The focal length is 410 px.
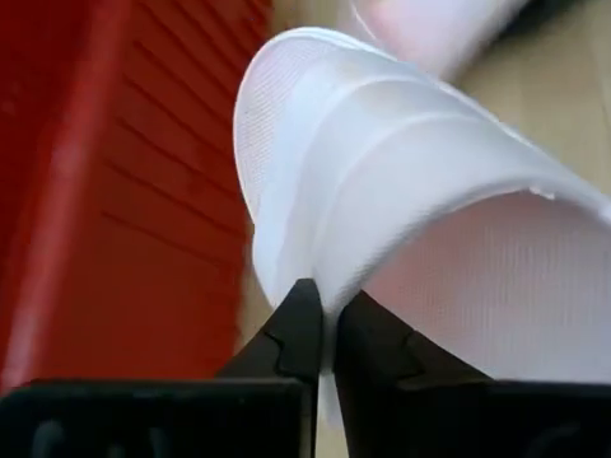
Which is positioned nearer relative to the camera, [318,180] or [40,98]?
[318,180]

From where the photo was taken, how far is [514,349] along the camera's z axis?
13.5 cm

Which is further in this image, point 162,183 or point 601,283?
point 162,183

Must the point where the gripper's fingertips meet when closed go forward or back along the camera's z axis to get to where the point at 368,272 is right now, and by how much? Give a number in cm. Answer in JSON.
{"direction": "back", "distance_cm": 2.2}

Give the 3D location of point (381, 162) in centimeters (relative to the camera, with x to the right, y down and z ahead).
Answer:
(1.9, -1.7, 10.4)

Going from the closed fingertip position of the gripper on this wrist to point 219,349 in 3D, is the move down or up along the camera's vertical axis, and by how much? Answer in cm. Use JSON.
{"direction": "down", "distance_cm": 7.9}

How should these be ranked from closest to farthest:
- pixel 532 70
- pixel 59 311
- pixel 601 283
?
1. pixel 601 283
2. pixel 59 311
3. pixel 532 70

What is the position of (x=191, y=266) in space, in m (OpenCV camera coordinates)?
(-0.088, 0.029, 0.312)

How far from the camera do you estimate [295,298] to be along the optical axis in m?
0.092

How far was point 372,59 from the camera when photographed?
0.463 feet

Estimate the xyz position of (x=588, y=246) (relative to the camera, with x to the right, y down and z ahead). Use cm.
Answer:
(7.5, 0.5, 11.4)

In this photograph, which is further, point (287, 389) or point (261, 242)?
point (261, 242)

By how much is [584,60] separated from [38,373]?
40.7cm

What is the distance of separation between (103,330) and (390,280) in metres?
0.169

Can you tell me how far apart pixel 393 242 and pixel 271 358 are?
3.6 cm

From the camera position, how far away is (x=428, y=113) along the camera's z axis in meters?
0.110

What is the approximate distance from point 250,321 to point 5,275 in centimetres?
40.9

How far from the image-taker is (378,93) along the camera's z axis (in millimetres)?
122

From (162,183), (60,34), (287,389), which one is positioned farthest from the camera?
(60,34)

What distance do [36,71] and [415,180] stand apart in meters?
0.729

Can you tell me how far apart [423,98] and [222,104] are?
288mm

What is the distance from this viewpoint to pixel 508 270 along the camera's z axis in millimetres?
132

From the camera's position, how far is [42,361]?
0.182 meters

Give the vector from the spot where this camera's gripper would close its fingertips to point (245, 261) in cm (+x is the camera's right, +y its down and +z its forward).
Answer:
(-6.1, 1.1, 28.1)

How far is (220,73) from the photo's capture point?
375mm

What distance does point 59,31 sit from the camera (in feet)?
1.848

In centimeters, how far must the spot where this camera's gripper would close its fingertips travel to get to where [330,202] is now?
2.8
